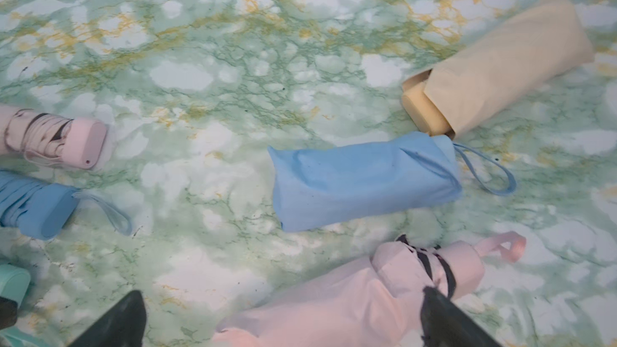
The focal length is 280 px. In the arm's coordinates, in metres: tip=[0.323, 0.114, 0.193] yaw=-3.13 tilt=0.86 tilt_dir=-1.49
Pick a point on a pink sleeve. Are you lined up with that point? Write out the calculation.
Pink sleeve: pixel (328, 321)
Where the gripper would land if lowered vertically: (292, 286)
Error right in the picture: about 0.026 m
Error up in the picture: about -0.020 m
Picture right, in the arm's axes = (cos(yaw), sin(yaw)) = (cos(-3.13), sin(-3.13)) = (-1.000, -0.012)
Picture up, in the arm's axes = (-sin(yaw), cos(yaw)) = (0.012, -1.000)
Move = error right * picture right + error up * picture up = 0.026 * (-1.000, -0.012) + (-0.020) * (0.012, -1.000) = (-0.026, 0.020) m
Goal = tip + move = (0.323, 0.114) + (-0.026, 0.020) = (0.297, 0.134) m
Distance to move = sqrt((-0.026)^2 + 0.020^2) = 0.033 m
Lined up (within 0.02 m)? 0.033 >= 0.02, so no
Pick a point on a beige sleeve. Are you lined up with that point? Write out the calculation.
Beige sleeve: pixel (503, 63)
Where the gripper would land if lowered vertically: (292, 286)
Error right in the picture: about 0.207 m
Error up in the picture: about 0.184 m
Picture right, in the arm's axes = (cos(yaw), sin(yaw)) = (cos(-3.13), sin(-3.13)) = (-1.000, -0.012)
Picture up, in the arm's axes = (-sin(yaw), cos(yaw)) = (0.012, -1.000)
Move = error right * picture right + error up * picture up = 0.207 * (-1.000, -0.012) + 0.184 * (0.012, -1.000) = (-0.205, -0.186) m
Goal = tip + move = (0.323, 0.114) + (-0.205, -0.186) = (0.118, -0.072) m
Distance to move = sqrt((-0.205)^2 + (-0.186)^2) = 0.277 m
Lined up (within 0.02 m)? 0.277 >= 0.02, so no
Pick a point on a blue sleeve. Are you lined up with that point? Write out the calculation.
Blue sleeve: pixel (363, 182)
Where the gripper would land if lowered vertically: (292, 286)
Error right in the picture: about 0.062 m
Error up in the picture: about 0.076 m
Picture right, in the arm's axes = (cos(yaw), sin(yaw)) = (cos(-3.13), sin(-3.13)) = (-1.000, -0.012)
Picture up, in the arm's axes = (-sin(yaw), cos(yaw)) = (0.012, -1.000)
Move = error right * picture right + error up * picture up = 0.062 * (-1.000, -0.012) + 0.076 * (0.012, -1.000) = (-0.061, -0.077) m
Goal = tip + move = (0.323, 0.114) + (-0.061, -0.077) = (0.262, 0.037) m
Distance to move = sqrt((-0.061)^2 + (-0.077)^2) = 0.098 m
Lined up (within 0.02 m)? 0.098 >= 0.02, so no
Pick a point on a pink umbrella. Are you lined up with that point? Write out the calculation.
Pink umbrella: pixel (30, 135)
Where the gripper would land if lowered vertically: (292, 286)
Error right in the picture: about -0.279 m
Error up in the picture: about 0.135 m
Picture right, in the arm's axes = (cos(yaw), sin(yaw)) = (cos(-3.13), sin(-3.13)) = (-1.000, -0.012)
Picture up, in the arm's axes = (-sin(yaw), cos(yaw)) = (0.012, -1.000)
Move = error right * picture right + error up * picture up = -0.279 * (-1.000, -0.012) + 0.135 * (0.012, -1.000) = (0.281, -0.132) m
Goal = tip + move = (0.323, 0.114) + (0.281, -0.132) = (0.604, -0.018) m
Distance to move = sqrt(0.281^2 + (-0.132)^2) = 0.310 m
Lined up (within 0.02 m)? 0.310 >= 0.02, so no
